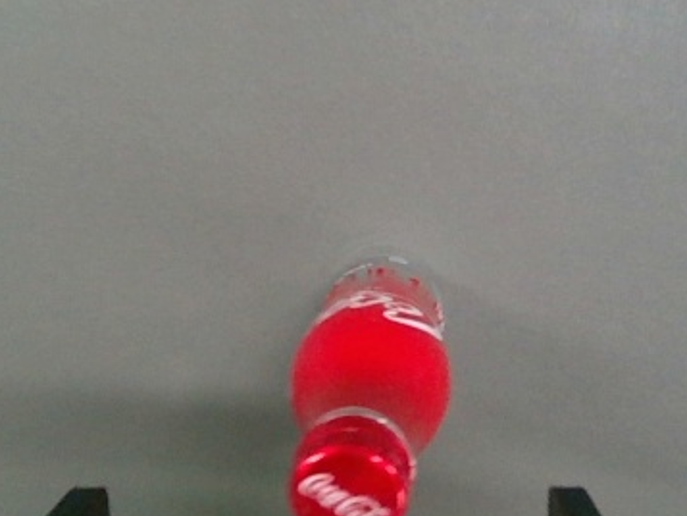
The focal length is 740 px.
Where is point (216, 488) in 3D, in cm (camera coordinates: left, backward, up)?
(6.3, -37.0, -11.4)

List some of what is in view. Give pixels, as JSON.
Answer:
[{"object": "bottle", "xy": [368, 397]}]

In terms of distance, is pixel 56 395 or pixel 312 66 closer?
pixel 312 66

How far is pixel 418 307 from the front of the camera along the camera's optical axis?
26.1cm

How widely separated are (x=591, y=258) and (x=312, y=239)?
0.129m

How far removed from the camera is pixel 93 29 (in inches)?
13.24

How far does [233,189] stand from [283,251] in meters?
0.037

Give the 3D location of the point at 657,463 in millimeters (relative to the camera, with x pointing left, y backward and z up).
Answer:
(-151, -351, -99)

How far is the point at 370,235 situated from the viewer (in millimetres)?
343

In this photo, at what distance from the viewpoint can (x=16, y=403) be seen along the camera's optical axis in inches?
14.44

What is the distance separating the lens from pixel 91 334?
36.0 cm

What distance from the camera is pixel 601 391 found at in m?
0.348

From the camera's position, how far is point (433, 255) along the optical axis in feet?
1.123

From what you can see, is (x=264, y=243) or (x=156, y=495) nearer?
(x=264, y=243)

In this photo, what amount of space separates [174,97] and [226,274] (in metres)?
0.085

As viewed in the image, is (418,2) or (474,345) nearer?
(418,2)

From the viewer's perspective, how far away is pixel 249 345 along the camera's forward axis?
0.356 metres

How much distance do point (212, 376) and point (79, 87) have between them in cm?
14.8
